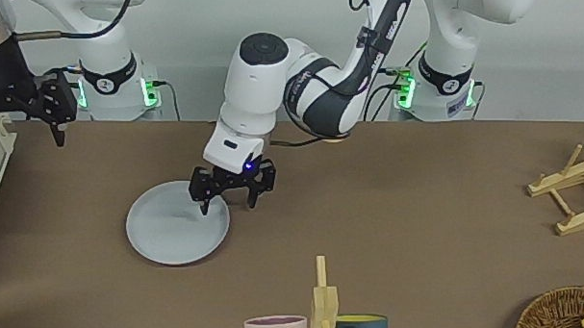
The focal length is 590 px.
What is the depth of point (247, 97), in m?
0.850
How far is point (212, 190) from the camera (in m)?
1.019
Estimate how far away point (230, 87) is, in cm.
85.7
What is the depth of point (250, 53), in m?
0.821
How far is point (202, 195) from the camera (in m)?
1.025
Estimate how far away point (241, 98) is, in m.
0.854
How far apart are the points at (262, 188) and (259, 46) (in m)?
0.303
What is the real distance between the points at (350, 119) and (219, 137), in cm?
20.2
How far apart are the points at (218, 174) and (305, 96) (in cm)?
21.0
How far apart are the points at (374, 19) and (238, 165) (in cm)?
28.9
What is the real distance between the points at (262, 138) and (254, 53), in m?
0.141
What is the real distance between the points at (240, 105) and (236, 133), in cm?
5.2
